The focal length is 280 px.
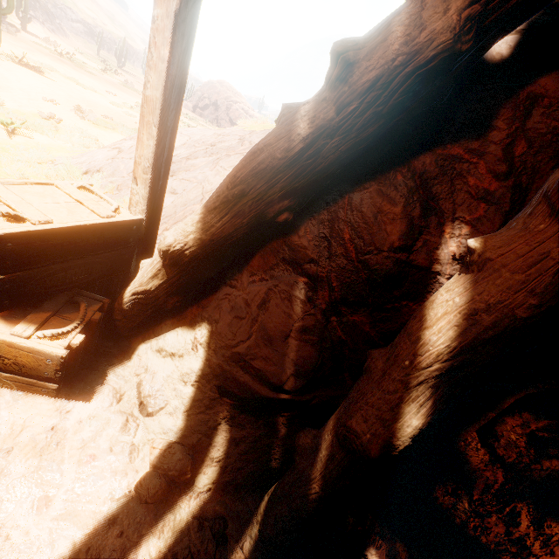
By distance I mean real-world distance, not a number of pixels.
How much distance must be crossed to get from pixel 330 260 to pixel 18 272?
1.94 meters

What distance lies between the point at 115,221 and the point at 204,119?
123 feet

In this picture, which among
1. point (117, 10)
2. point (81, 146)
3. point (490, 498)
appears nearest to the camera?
point (490, 498)

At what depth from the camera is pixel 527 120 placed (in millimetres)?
1240

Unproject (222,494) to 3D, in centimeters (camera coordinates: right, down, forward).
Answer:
(-41, 155, 201)

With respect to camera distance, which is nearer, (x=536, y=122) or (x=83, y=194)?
(x=536, y=122)

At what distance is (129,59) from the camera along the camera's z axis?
192 ft

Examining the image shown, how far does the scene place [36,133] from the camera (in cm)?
693

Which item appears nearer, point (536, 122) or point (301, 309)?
point (536, 122)

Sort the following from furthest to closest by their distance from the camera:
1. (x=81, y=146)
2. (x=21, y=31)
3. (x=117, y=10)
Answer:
(x=117, y=10)
(x=21, y=31)
(x=81, y=146)

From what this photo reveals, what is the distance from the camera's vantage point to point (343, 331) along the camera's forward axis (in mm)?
1721

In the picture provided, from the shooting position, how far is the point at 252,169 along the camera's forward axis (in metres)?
1.51

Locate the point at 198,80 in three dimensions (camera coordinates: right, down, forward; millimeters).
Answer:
(-19530, -48033, 67562)

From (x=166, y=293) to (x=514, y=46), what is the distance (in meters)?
2.52

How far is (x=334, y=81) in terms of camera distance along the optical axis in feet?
4.11

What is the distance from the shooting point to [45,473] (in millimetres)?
1661

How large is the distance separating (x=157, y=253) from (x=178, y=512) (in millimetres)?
1742

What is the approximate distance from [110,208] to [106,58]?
6103 centimetres

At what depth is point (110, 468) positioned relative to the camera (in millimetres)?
1827

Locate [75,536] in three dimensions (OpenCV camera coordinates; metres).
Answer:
(-1.12, 1.41, 1.54)

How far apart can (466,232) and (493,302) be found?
19.3 inches

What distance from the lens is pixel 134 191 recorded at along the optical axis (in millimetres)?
2490

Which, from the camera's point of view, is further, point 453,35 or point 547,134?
point 547,134
